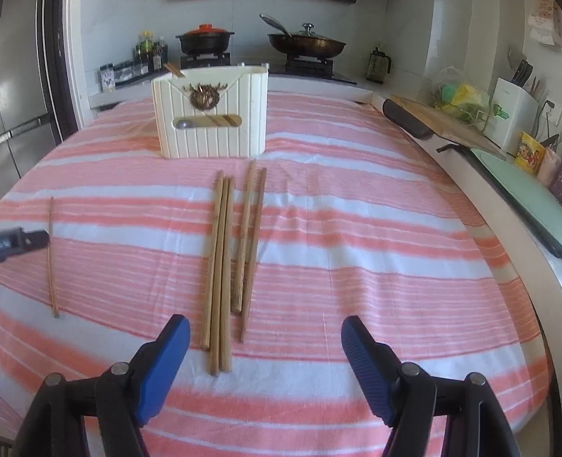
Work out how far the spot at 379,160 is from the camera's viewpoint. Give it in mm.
397 millimeters.

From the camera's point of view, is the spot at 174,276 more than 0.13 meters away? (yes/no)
Yes.

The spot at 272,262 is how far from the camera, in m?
0.214 meters.

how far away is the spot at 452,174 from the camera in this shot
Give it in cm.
37.1 centimeters.

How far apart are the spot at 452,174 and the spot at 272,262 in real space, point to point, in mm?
375 millimeters.

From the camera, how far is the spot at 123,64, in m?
0.716 meters.

